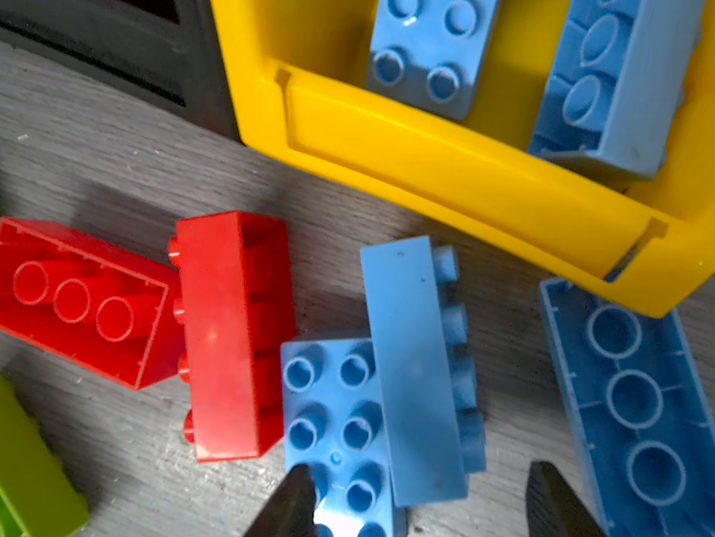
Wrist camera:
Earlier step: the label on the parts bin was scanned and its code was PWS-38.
left or right for the yellow container at column 472, row 182 right
How far must I push the gripper forward so the fingertips line up with the yellow container at column 472, row 182? Use centimetres. 4.1
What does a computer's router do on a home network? A router passes data between the devices on the home network and the internet.
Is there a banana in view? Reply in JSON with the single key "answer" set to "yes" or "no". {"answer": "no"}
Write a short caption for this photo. Toy building bricks lie scattered beside a yellow container on a grey wood-grain surface.
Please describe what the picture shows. Seen from above, red, blue and green toy bricks sit on a grey wood-grain surface near a yellow container holding more blue bricks, with dark gripper tips at the bottom edge.
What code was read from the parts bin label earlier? The code read from the parts bin label was PWS-38.
